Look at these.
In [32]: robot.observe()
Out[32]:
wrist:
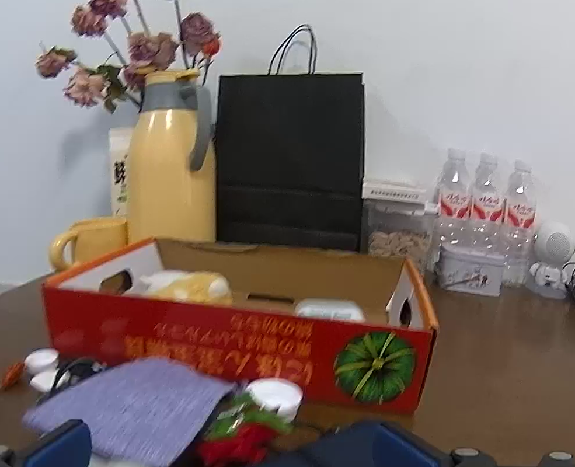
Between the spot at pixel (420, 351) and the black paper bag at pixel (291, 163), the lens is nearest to the spot at pixel (420, 351).
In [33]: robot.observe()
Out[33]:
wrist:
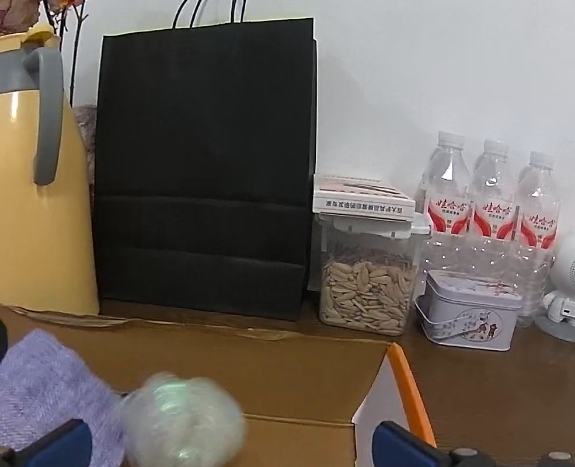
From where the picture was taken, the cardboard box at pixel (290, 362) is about 0.27 m away.
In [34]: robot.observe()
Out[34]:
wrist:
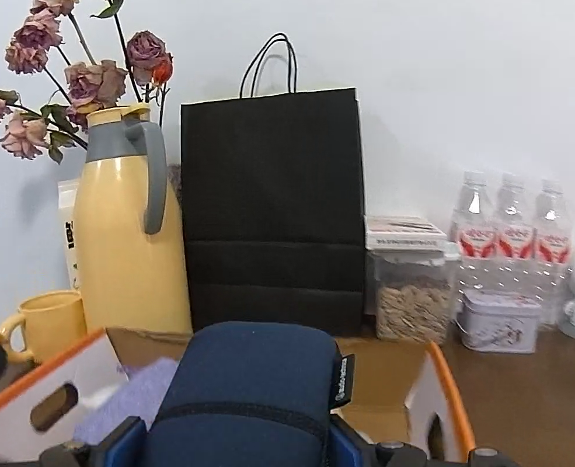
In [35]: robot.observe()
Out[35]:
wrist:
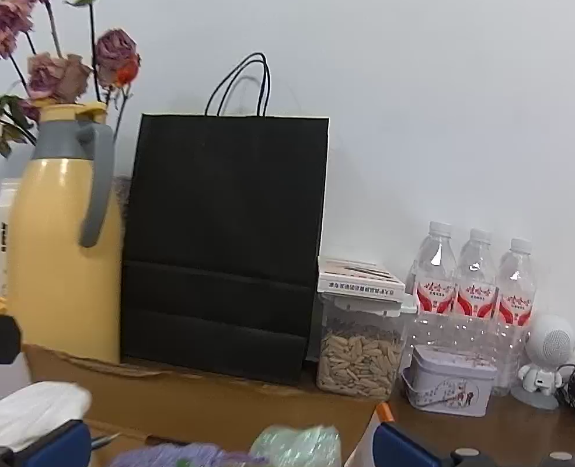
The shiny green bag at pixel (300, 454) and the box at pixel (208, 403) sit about 0.10 m from each other.
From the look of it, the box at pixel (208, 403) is 0.32 m from the camera.
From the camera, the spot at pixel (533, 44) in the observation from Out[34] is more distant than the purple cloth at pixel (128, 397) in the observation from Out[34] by 0.30 m.
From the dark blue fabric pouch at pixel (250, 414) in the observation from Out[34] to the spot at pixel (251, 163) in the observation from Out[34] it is 0.49 m.
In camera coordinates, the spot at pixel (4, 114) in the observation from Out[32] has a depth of 0.96 m.
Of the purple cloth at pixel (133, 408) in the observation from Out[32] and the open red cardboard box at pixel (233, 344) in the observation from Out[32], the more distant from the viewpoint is the open red cardboard box.
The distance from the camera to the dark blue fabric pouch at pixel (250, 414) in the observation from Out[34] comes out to 0.11 m.
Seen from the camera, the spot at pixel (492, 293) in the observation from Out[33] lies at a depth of 0.43 m.
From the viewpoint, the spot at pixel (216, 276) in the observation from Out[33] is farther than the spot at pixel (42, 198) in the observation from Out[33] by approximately 0.12 m.
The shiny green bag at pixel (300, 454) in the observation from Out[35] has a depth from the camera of 0.26 m.
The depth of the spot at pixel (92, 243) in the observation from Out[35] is 0.40 m.
